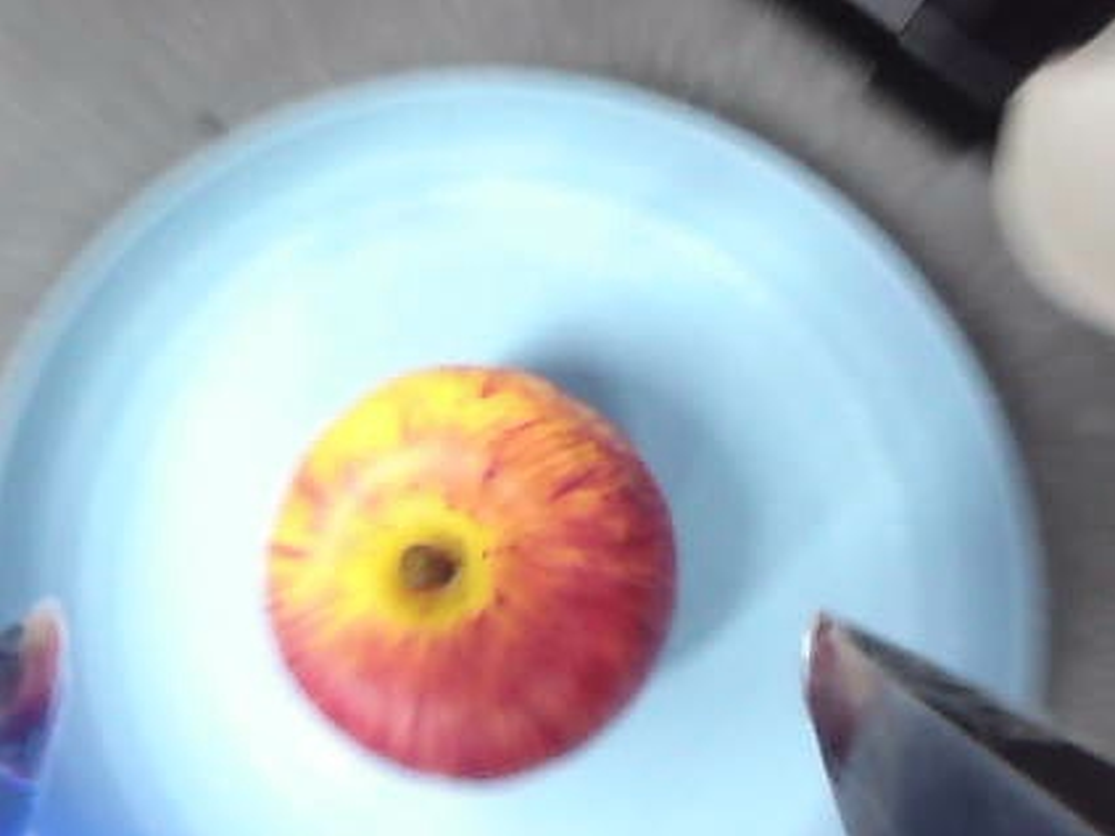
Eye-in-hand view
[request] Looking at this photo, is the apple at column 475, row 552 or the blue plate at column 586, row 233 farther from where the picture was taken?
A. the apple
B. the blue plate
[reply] B
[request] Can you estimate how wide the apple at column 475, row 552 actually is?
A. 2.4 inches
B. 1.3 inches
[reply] A
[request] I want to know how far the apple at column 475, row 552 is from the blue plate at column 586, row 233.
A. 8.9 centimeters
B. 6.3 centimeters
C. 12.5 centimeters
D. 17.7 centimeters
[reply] A
